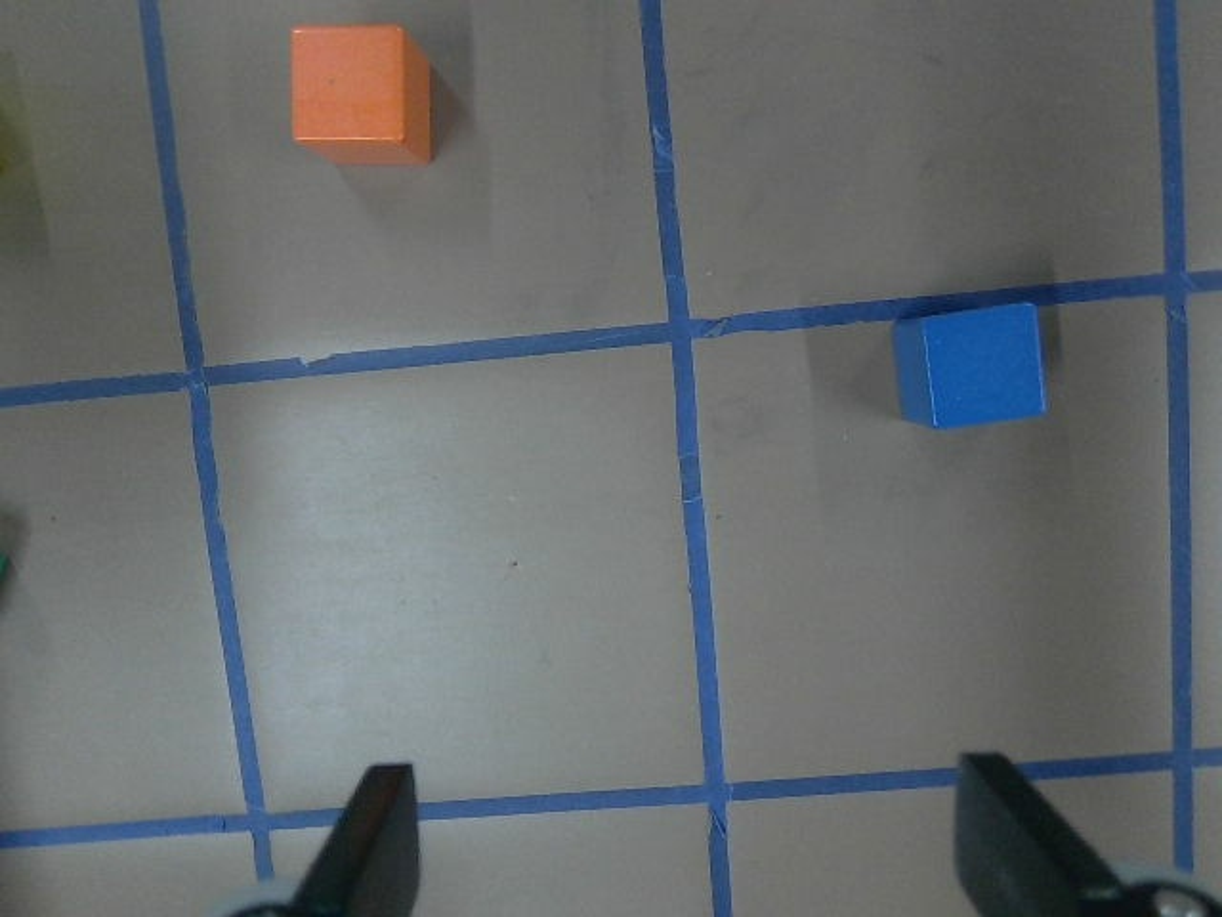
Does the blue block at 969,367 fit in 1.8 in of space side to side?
no
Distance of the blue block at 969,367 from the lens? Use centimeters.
38.4 cm
